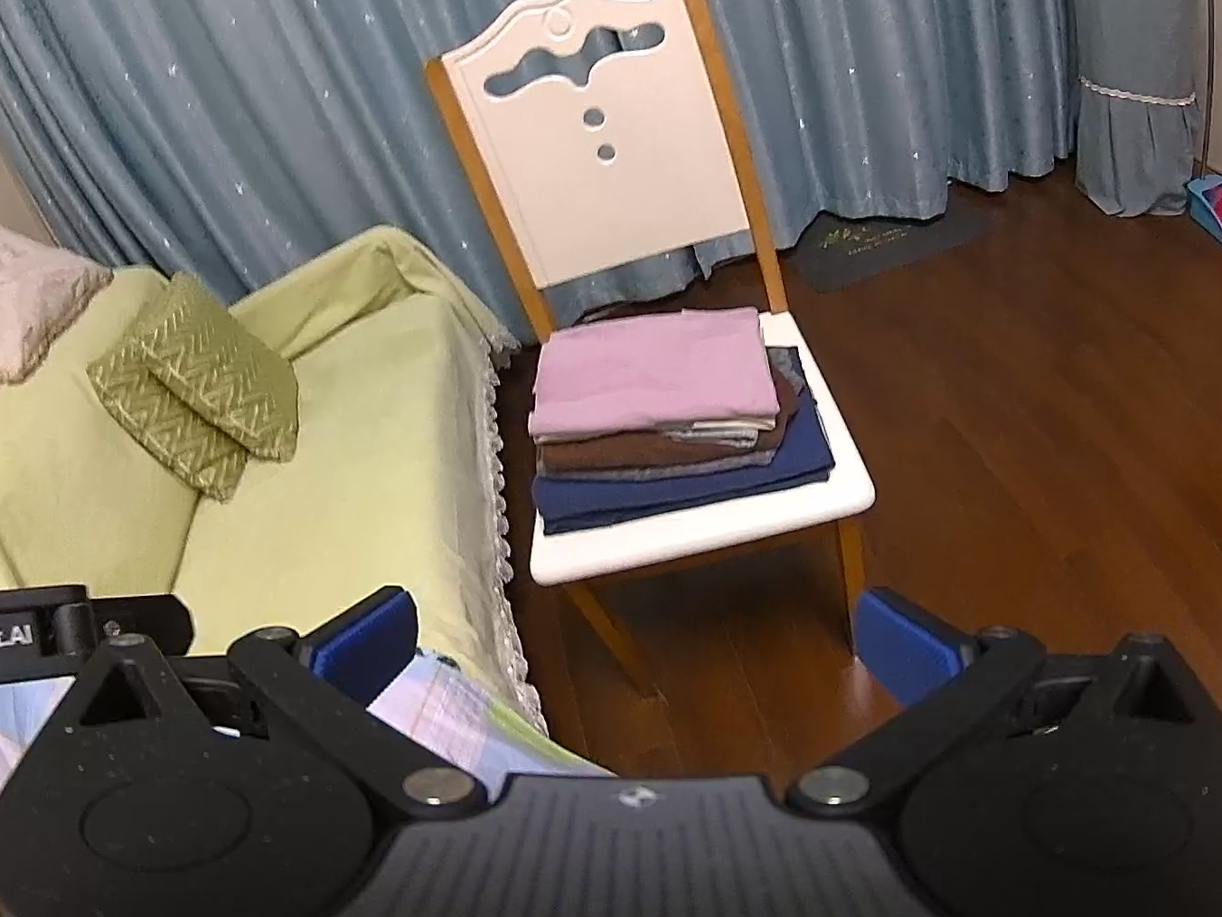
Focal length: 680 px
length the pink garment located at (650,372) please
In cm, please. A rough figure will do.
I'd guess 24 cm.
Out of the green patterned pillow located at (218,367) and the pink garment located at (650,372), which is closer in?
Should be the pink garment.
